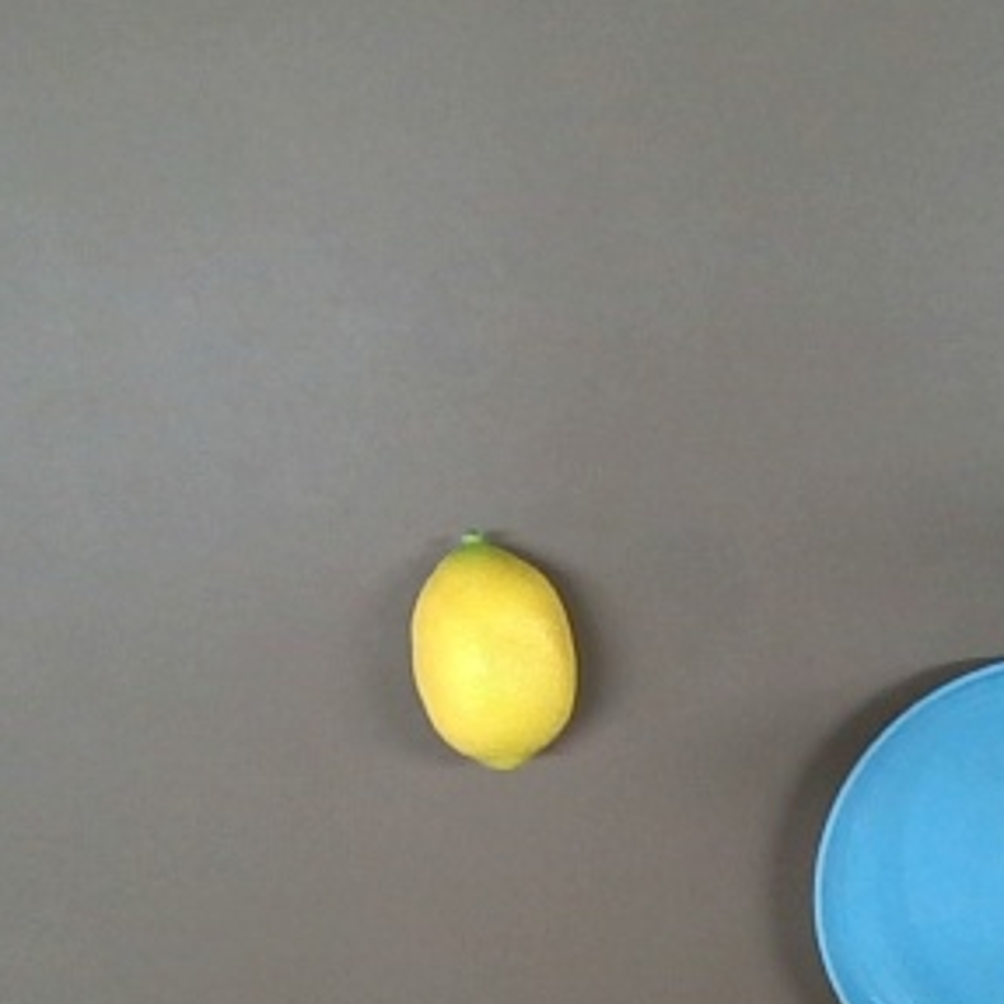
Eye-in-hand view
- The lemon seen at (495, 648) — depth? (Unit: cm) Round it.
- About 51 centimetres.
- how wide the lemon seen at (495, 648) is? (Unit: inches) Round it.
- About 3 inches.
